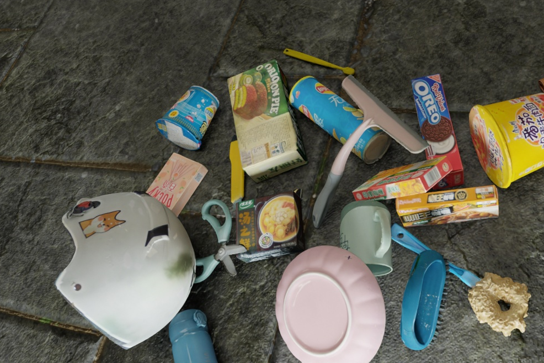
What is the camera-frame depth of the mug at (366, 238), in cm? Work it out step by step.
Edge pixels: (375, 200), (375, 276)
Real size across the view: about 11.8 cm
Size in pixels = 276 - 200 = 76 px
Focal length: about 510 px
Distance from the camera = focal length * real size / size in pixels = 510 * 11.8 / 76 = 79.2 cm
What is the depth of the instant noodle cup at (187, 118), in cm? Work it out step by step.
Edge pixels: (170, 141), (215, 96)
Real size across the view: about 13.3 cm
Size in pixels = sqrt((215 - 170)^2 + (141 - 96)^2) = 64 px
Distance from the camera = focal length * real size / size in pixels = 510 * 13.3 / 64 = 106.0 cm
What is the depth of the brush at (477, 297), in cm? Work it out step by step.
Edge pixels: (391, 237), (528, 302)
Real size across the view: about 23.1 cm
Size in pixels = sqrt((528 - 391)^2 + (302 - 237)^2) = 152 px
Distance from the camera = focal length * real size / size in pixels = 510 * 23.1 / 152 = 77.5 cm
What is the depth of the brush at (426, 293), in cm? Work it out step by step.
Edge pixels: (432, 250), (412, 350)
Real size across the view: about 14.7 cm
Size in pixels = sqrt((432 - 412)^2 + (350 - 250)^2) = 102 px
Distance from the camera = focal length * real size / size in pixels = 510 * 14.7 / 102 = 73.5 cm
